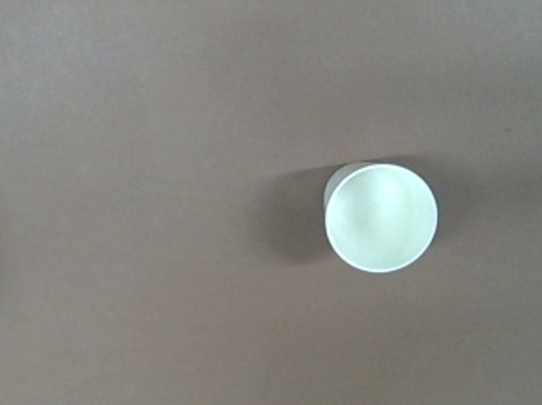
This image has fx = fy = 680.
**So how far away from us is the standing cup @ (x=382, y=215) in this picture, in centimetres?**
around 50.2 cm

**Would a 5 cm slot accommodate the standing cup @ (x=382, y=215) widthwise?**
nope

